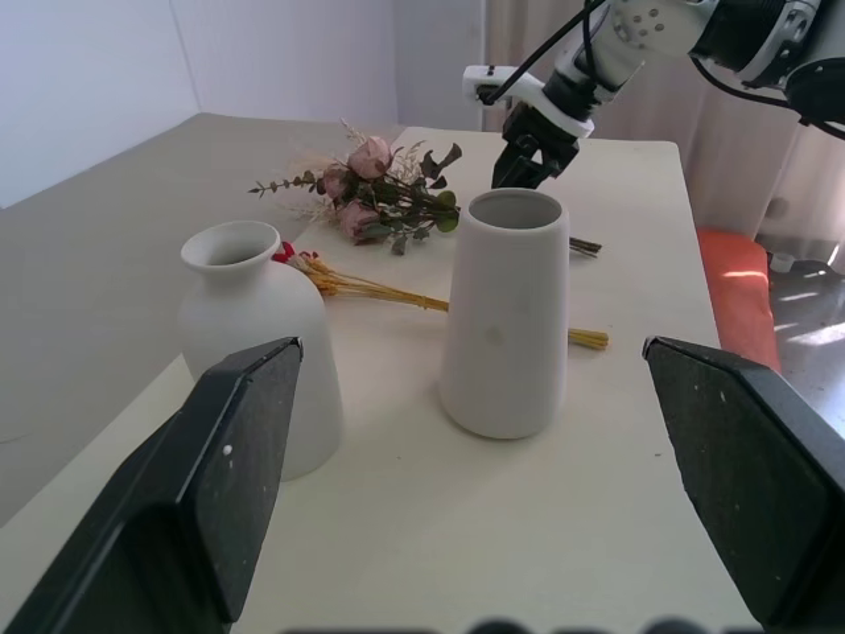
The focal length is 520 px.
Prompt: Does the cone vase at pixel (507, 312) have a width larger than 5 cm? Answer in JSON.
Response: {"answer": true}

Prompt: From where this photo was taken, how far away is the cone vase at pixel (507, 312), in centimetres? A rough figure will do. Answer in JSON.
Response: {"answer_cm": 27}

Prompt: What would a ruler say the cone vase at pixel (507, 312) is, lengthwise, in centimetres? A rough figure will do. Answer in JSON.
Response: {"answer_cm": 15}

